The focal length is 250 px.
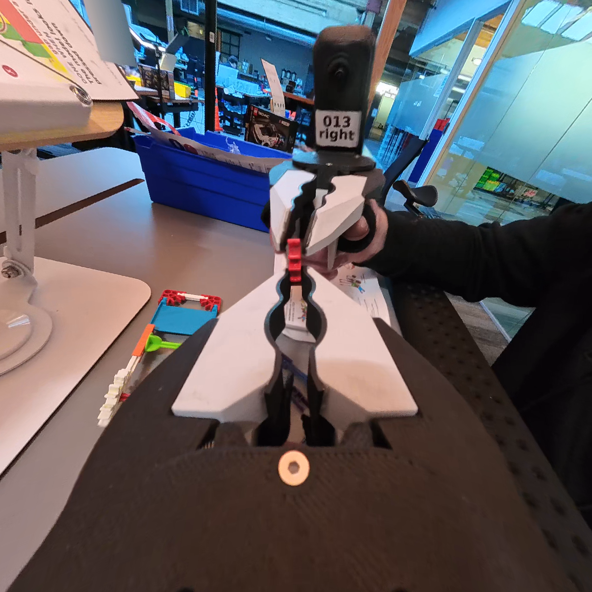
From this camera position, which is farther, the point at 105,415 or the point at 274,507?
the point at 105,415

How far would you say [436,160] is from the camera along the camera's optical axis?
3786 mm

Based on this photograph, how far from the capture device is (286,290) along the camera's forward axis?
0.127 meters

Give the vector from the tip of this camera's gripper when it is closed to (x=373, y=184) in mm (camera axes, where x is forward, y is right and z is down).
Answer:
(30, 56, -66)

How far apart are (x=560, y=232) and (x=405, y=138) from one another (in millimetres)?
5712

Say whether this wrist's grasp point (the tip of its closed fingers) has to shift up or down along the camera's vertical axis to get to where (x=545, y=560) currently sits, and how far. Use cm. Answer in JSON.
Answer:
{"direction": "down", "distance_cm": 5.9}

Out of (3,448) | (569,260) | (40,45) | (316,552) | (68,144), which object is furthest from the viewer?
(68,144)

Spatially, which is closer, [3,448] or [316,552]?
[316,552]

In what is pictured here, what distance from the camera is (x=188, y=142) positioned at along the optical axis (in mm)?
370

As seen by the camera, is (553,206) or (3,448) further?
(553,206)

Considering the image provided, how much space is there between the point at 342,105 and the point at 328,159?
1.61 inches

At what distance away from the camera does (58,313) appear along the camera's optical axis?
0.235 meters

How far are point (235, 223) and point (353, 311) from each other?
0.414m

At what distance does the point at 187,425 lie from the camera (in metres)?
0.060

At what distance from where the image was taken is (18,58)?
0.162 metres

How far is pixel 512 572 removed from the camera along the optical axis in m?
0.038

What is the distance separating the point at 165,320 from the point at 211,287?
0.079 m

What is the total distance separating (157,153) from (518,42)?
4546 millimetres

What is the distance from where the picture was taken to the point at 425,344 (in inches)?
11.80

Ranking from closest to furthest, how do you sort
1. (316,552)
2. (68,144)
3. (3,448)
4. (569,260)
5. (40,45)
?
(316,552) < (3,448) < (40,45) < (569,260) < (68,144)

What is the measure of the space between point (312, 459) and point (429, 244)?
0.362 m

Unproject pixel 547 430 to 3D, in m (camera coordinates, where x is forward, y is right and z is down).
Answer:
(0.251, 0.254, 0.136)

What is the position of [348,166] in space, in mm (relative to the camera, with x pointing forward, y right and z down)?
(201, 42, -105)

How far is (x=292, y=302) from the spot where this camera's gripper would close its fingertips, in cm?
15.2

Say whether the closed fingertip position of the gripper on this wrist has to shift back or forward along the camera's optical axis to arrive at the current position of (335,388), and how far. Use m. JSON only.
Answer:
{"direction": "back", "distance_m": 0.083}

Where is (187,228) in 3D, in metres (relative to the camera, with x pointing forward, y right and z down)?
(0.415, -0.181, -0.113)

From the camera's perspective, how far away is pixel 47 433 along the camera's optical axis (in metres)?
0.169
